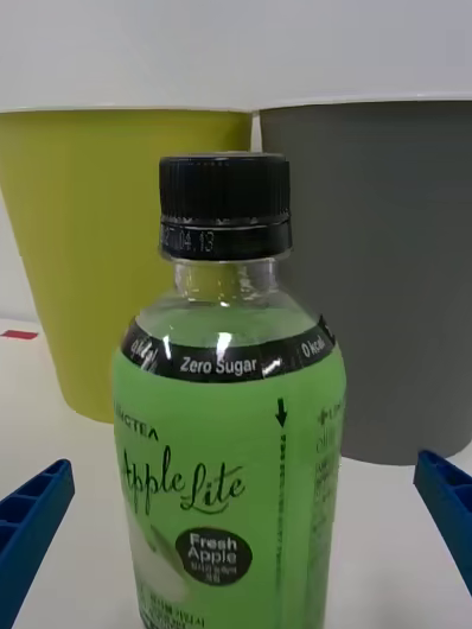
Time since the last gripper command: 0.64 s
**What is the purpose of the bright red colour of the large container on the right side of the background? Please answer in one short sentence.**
The large container on the right is dark gray, not bright red.

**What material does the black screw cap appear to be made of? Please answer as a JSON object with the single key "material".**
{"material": "plastic"}

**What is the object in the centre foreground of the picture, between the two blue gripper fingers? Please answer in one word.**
Bottle

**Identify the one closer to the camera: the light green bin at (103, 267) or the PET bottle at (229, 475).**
The PET bottle is nearer.

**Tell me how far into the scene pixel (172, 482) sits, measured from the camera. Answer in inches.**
I'd estimate 4 in.

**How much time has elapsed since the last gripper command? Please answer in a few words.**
0.64 seconds

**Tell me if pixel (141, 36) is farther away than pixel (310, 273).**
Yep

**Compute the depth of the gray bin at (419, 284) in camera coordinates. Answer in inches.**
Approximately 10 in.

